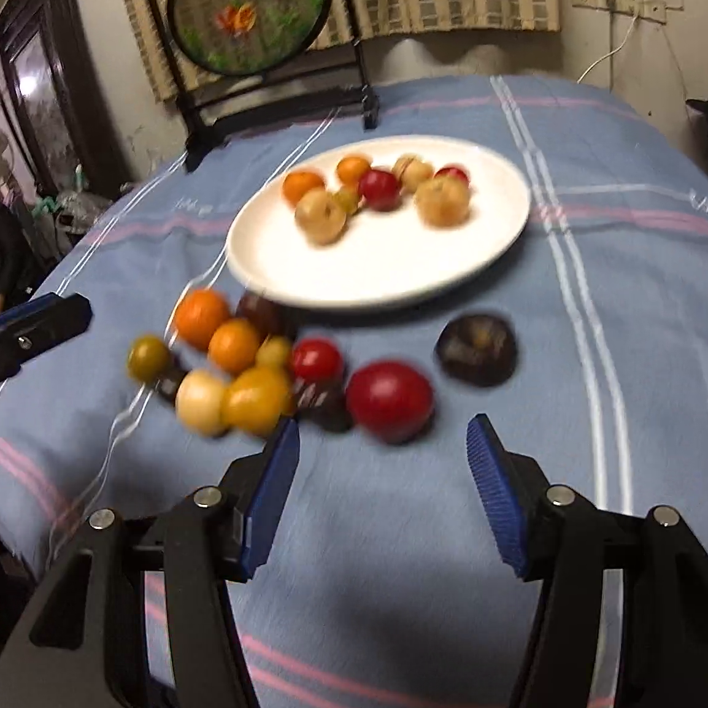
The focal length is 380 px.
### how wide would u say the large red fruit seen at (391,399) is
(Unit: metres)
Approx. 0.042 m.

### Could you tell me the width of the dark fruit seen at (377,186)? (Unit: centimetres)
Approx. 3.7 cm.

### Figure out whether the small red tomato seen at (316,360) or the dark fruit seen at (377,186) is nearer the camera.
The small red tomato.

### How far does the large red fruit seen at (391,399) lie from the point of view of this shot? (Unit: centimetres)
Approx. 16.9 cm.

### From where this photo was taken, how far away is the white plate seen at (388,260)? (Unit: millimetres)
Approx. 285 mm.

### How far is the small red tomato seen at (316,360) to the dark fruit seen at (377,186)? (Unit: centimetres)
Approx. 17.6 cm.

